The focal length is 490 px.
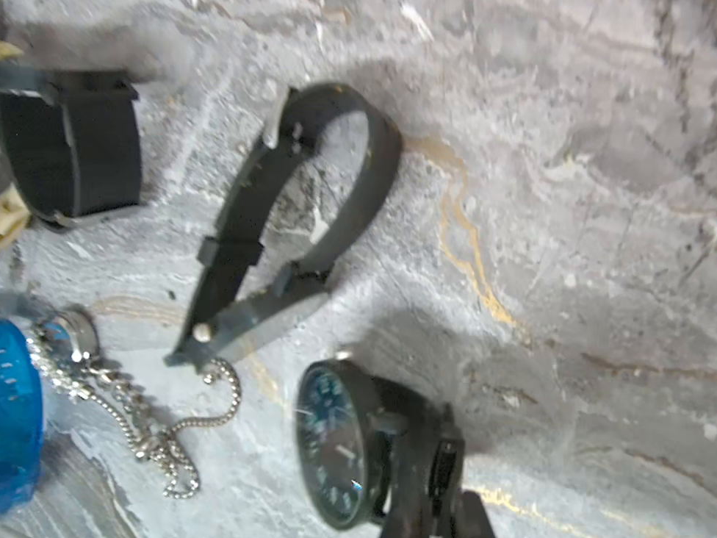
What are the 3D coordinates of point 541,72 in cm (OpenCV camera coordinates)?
(4.8, -4.9, 12.2)

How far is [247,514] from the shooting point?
0.19 m

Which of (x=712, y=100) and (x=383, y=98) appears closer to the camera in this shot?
(x=712, y=100)

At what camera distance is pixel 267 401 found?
0.590ft

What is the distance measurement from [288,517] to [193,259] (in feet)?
0.30

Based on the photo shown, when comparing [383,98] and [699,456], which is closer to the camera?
[699,456]

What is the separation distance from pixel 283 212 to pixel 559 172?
89 mm

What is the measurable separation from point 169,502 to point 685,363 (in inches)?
7.45

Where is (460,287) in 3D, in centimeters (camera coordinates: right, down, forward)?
(3.0, 0.5, 14.0)

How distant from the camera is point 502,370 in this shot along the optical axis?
0.447ft

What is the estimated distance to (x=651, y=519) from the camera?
0.12 metres

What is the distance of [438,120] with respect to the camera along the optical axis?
138mm

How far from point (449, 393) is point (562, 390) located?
33mm

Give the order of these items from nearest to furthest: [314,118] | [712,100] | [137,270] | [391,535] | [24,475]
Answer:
[391,535], [712,100], [314,118], [137,270], [24,475]

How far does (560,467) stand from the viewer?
131 millimetres

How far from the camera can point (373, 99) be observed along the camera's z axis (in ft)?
0.48

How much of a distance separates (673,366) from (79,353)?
21.1 cm

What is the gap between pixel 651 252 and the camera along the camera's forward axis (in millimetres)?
113

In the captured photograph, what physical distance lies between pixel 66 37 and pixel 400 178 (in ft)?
0.50

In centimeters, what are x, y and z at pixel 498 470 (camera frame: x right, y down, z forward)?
(4.1, 5.4, 14.0)

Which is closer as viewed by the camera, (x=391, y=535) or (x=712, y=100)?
(x=391, y=535)

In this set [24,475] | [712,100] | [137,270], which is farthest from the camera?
[24,475]

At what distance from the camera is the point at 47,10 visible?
0.705ft
